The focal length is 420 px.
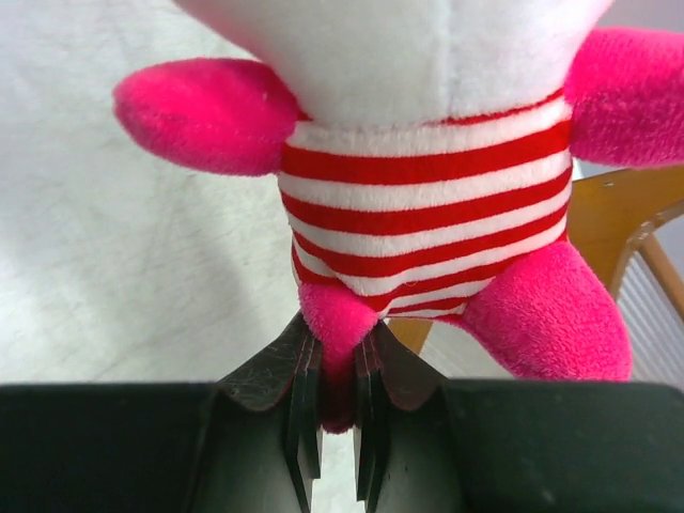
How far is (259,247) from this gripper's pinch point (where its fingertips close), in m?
0.171

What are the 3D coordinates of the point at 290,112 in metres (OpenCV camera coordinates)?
(-0.011, -0.032, 0.095)

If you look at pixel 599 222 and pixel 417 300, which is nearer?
pixel 417 300

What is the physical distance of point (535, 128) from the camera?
9.4cm

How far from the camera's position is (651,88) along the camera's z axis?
0.086 meters

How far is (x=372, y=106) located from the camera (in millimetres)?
89

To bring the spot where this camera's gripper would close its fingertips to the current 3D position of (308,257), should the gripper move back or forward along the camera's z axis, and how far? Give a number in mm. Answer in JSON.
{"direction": "back", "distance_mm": 35}

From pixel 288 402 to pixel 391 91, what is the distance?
0.063 meters

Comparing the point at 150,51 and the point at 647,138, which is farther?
the point at 150,51

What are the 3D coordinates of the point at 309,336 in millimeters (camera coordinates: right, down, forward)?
(-8, 21, 109)

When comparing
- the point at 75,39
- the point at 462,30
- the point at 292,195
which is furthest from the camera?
the point at 75,39

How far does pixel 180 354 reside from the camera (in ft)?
0.887

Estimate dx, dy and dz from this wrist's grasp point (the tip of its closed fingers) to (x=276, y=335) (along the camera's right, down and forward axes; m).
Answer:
(-0.044, 0.040, 0.160)

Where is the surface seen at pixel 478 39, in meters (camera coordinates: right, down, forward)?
(0.026, -0.041, 0.079)

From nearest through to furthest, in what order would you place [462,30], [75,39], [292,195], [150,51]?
[462,30], [292,195], [75,39], [150,51]

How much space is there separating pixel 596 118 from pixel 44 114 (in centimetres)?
27.8

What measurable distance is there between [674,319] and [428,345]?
21.0 centimetres

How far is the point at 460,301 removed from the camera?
124mm

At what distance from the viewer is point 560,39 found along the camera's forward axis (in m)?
0.081

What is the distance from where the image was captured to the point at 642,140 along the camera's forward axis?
91 mm

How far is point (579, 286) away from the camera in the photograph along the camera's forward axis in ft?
0.364

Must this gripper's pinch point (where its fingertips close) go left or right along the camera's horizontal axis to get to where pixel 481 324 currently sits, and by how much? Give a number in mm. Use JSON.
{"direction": "right", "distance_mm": 44}

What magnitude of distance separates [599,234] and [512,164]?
0.687ft

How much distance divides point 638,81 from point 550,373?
7.0cm

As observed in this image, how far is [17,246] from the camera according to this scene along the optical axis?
0.229 metres

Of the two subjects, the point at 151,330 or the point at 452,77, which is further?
the point at 151,330
